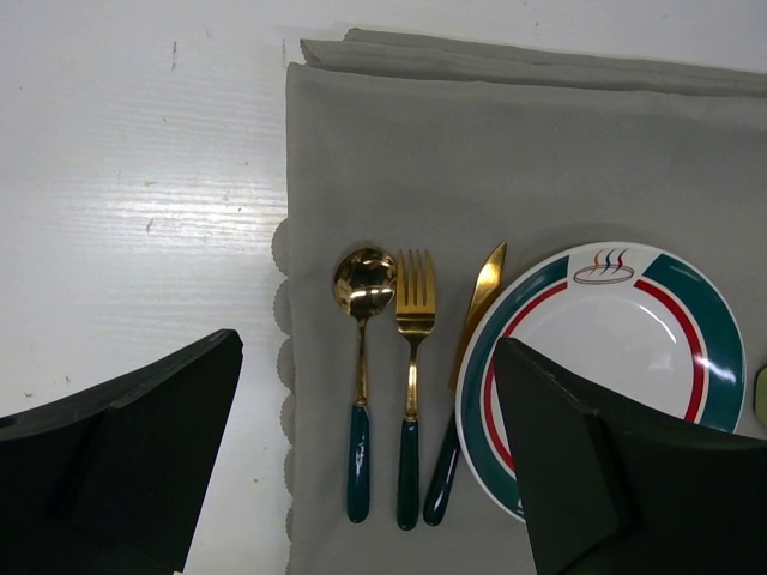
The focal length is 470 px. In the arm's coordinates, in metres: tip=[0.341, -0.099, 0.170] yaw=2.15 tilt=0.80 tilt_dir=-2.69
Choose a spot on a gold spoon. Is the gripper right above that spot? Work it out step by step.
Gold spoon: pixel (366, 274)
Spot straight below the gripper: (346, 298)
Offset right in the picture ≈ 0.012 m
Offset up in the picture ≈ 0.014 m
Picture right, in the arm's axes = (cos(yaw), sin(yaw)) = (cos(2.15), sin(2.15)) = (-0.547, 0.837)
Picture up, in the arm's axes = (-sin(yaw), cos(yaw)) = (-0.837, -0.547)
Move = offset right * picture right + offset up * picture up = 0.012 * (-0.547, 0.837) + 0.014 * (-0.837, -0.547) = (-0.018, 0.002) m
New position = tip + move = (0.341, -0.099) + (-0.018, 0.002) = (0.323, -0.097) m
Length of the move = sqrt((-0.018)^2 + 0.002^2) = 0.018 m
Lined up (within 0.02 m)? 0.018 < 0.02, so yes
